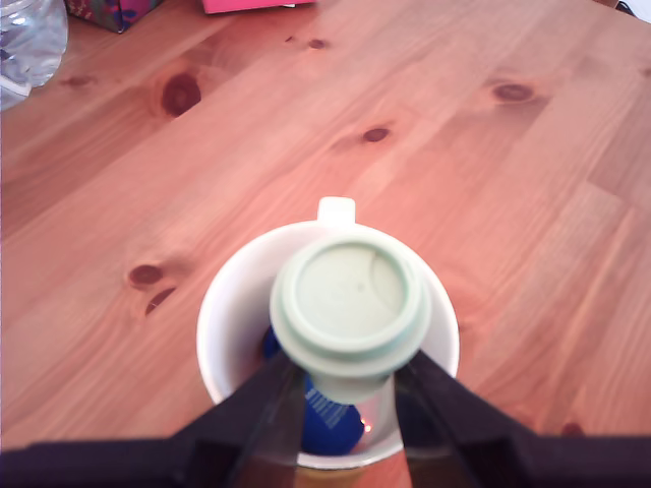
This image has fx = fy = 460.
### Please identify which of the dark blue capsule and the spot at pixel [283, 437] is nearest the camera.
spot at pixel [283, 437]

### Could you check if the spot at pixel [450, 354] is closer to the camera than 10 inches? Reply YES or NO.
YES

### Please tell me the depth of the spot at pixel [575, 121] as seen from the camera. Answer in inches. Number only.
12

